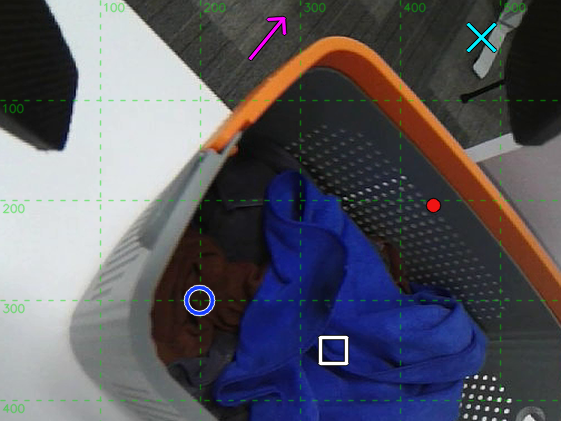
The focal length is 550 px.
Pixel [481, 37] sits 8 feet from the camera.
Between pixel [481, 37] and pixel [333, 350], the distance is 7 feet.
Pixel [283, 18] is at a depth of 5 feet.
